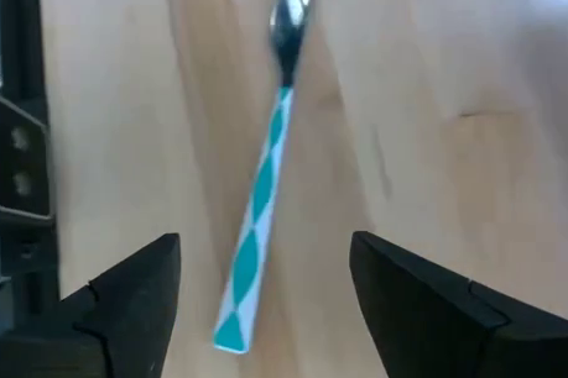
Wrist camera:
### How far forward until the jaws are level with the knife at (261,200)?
6.6 centimeters.

